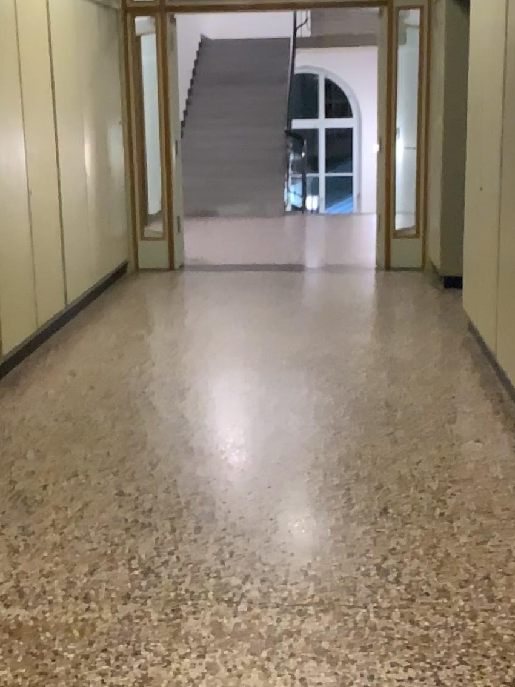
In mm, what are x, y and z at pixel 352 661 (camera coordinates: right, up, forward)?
(250, -834, 2616)

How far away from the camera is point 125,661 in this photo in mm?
2627

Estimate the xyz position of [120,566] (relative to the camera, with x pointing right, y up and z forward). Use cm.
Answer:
(-44, -71, 314)

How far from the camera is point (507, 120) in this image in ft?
14.6

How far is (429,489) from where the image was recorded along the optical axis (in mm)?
3695

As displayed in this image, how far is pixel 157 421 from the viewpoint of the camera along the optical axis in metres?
4.50

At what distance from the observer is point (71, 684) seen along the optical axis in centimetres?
253

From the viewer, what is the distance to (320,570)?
3.10m

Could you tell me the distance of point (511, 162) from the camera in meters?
4.32

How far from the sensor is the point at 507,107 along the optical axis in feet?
14.6

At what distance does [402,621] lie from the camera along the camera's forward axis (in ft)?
9.21
